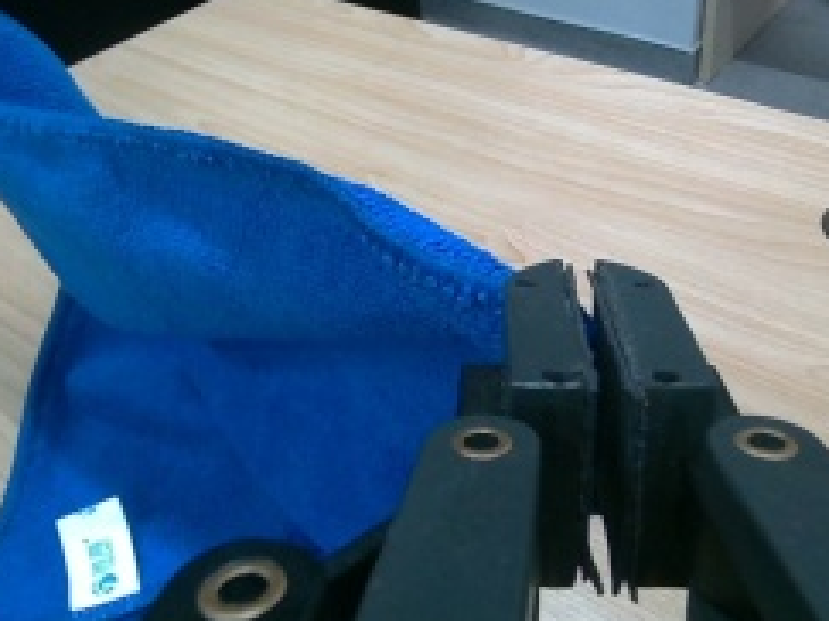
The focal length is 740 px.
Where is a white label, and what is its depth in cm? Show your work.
Location: (100, 557)
Edge pixels: (67, 560), (131, 547)
Apparent size = √((131 − 67)² + (560 − 547)²) = 65 px
True size ≈ 2.2 cm
Distance from the camera = focal length × true size ÷ apparent size = 740 × 2.2 ÷ 65 = 25.0 cm
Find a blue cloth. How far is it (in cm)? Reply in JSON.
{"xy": [199, 438], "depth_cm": 27.7}
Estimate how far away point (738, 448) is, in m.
0.07
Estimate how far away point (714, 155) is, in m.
0.41
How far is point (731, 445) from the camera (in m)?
0.07
